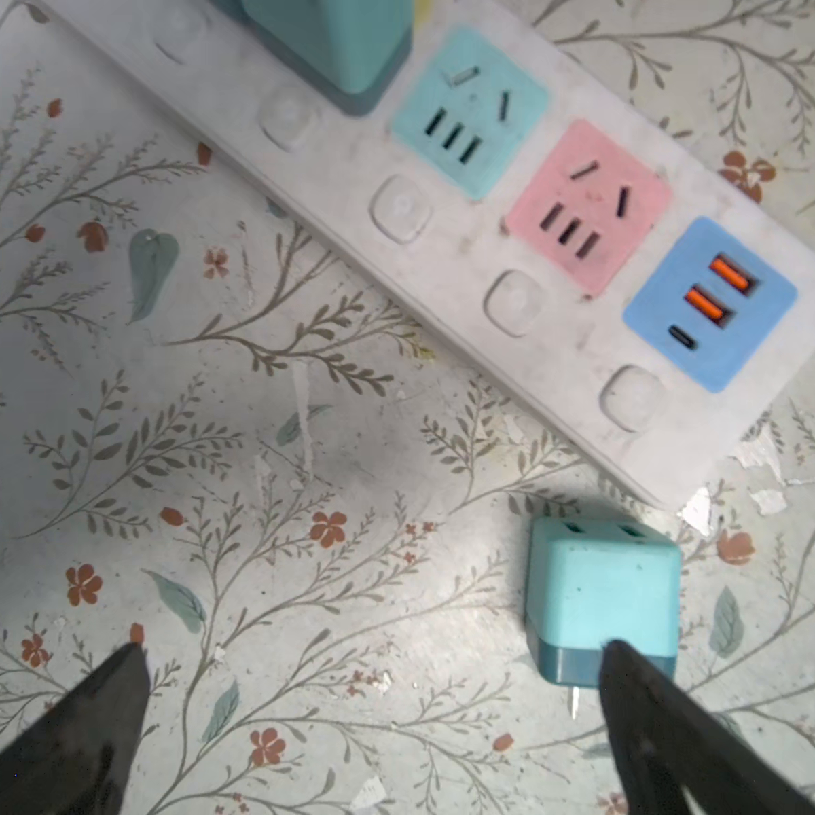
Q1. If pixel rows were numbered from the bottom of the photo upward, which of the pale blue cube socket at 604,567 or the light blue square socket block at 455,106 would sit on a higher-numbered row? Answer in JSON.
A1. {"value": "the light blue square socket block"}

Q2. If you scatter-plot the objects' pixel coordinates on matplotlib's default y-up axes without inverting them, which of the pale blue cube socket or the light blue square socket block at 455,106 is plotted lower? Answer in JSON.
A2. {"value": "the light blue square socket block"}

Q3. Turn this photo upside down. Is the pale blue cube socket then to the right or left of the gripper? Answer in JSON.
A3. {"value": "left"}

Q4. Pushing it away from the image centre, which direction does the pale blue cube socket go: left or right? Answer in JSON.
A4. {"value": "right"}

